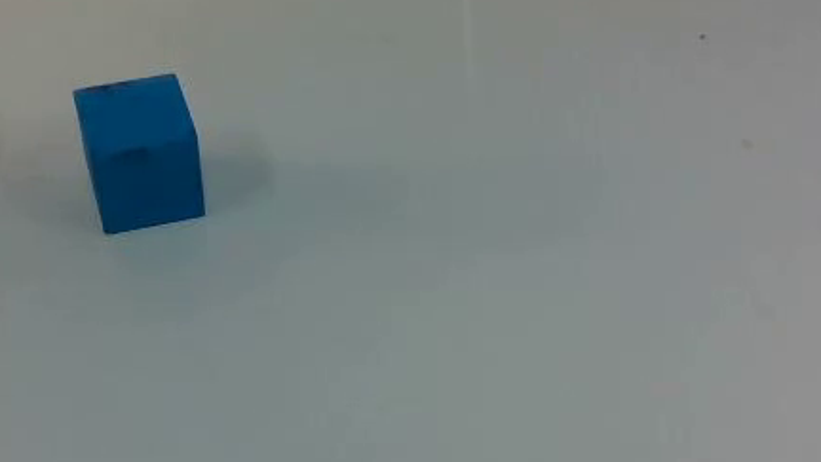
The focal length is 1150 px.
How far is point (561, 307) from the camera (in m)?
0.527
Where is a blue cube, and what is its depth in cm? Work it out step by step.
Position in the image: (135, 124)
Endpoints: (128, 81), (156, 223)
Apparent size = √((156 − 128)² + (223 − 81)²) = 145 px
Physical size ≈ 6.7 cm
Depth = focal length × physical size / apparent size = 1150 × 6.7 / 145 = 53.1 cm
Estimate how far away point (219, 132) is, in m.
0.608
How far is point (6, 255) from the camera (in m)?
0.549
